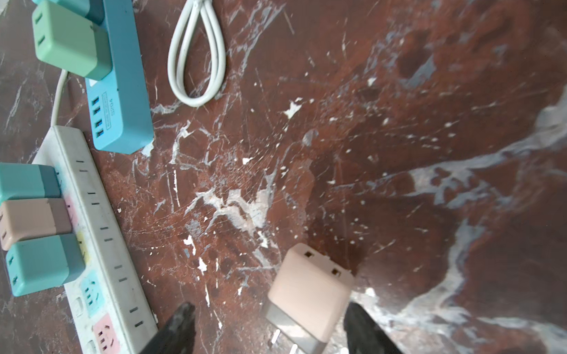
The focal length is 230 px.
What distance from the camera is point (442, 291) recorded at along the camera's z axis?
0.130 meters

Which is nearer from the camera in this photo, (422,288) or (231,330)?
(422,288)

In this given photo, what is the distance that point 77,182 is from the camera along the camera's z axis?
235 millimetres

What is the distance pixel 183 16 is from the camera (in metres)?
0.190

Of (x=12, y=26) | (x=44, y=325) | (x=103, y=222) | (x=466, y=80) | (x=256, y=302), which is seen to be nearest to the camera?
(x=466, y=80)

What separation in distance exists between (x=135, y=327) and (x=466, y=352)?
0.801 feet

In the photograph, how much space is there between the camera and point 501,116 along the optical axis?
12.3 centimetres

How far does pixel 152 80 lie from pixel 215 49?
0.085 m

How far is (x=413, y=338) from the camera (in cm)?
13.5

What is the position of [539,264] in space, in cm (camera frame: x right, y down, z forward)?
(11.8, 3.8, 11.6)

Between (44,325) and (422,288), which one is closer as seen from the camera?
(422,288)

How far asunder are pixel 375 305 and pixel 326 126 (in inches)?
4.23

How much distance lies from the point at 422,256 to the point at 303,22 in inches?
6.21

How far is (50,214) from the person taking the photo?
0.717ft

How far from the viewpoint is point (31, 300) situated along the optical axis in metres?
0.337

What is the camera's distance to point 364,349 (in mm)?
77

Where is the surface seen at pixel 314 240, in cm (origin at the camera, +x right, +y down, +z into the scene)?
(2.0, 4.0, 15.9)

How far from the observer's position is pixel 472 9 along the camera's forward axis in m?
0.129

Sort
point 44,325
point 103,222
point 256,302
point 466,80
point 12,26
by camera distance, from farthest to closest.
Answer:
point 12,26, point 44,325, point 103,222, point 256,302, point 466,80

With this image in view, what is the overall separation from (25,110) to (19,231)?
0.947ft

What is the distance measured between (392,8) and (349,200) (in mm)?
109

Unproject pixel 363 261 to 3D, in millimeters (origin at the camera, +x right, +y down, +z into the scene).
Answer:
(48, 49, 146)
